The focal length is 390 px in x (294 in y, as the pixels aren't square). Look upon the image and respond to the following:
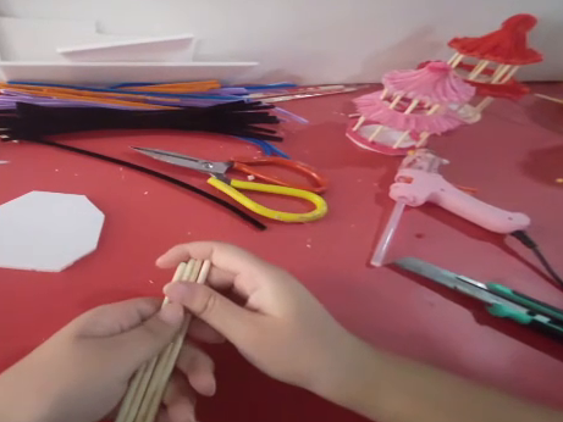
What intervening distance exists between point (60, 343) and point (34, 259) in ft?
0.40

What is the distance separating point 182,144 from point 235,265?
0.22 meters

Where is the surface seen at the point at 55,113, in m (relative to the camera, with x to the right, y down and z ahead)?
(-0.241, -0.138, 0.363)

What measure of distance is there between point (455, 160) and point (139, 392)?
0.49 metres

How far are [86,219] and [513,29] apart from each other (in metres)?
0.55

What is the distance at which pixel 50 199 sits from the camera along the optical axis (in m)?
0.31

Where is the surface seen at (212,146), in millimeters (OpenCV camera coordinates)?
(-74, -94, 428)

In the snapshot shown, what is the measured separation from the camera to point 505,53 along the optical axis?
518 mm

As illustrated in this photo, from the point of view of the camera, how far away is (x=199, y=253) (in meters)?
0.26

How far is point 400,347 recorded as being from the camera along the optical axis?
334mm

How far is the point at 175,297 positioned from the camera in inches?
9.46

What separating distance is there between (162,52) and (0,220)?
27.8 centimetres

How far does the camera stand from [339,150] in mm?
487

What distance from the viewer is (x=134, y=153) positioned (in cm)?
37.6

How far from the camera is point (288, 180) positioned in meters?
0.41

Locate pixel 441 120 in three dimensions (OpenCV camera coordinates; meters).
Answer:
(0.160, -0.130, 0.465)

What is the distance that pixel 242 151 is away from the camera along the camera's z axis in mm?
432

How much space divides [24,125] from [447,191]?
17.33 inches
